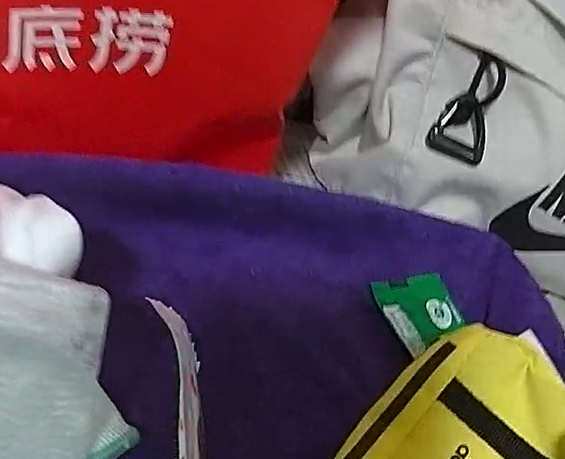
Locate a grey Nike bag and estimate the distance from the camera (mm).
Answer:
(523, 144), 281 mm

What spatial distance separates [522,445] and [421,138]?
0.537ft

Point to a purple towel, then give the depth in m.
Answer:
[272, 282], 0.248 m

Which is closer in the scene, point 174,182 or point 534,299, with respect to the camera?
point 174,182

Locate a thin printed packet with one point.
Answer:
[190, 455]

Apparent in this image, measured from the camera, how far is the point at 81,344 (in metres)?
0.143

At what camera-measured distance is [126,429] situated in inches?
6.36

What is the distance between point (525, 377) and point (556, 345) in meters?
0.083

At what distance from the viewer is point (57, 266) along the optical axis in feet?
0.498

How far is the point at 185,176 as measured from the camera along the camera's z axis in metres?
0.233

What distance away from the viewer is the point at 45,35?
17.8 centimetres

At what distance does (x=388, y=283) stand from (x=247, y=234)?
7.9 cm

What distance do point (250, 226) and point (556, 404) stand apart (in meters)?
0.155

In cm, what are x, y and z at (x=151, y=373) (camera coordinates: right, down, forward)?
(-4.9, 5.4, 19.1)

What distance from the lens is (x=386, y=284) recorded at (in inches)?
10.75

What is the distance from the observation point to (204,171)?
0.778ft

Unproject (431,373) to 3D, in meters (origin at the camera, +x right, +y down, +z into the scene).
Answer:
(0.057, 0.051, 0.189)

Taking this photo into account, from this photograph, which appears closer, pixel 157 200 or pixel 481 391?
pixel 481 391

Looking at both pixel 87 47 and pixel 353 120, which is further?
pixel 353 120

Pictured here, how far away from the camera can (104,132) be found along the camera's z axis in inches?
8.56
